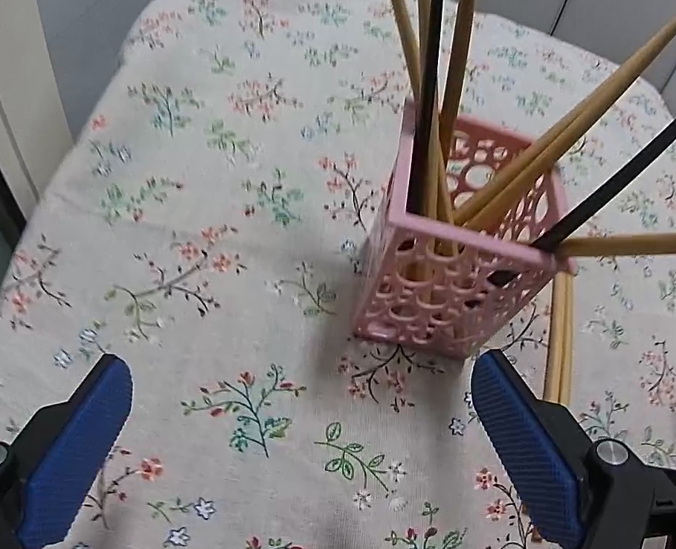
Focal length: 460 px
d(the floral tablecloth at (237, 266), the pink perforated holder at (460, 266)) (cm):
12.5
the pink perforated holder at (460, 266) depth (from camera) (cm):
17.3
nearer the camera, the spot at (419, 192) or the floral tablecloth at (237, 266):
spot at (419, 192)
the spot at (43, 81) camera depth (cm):
22.3
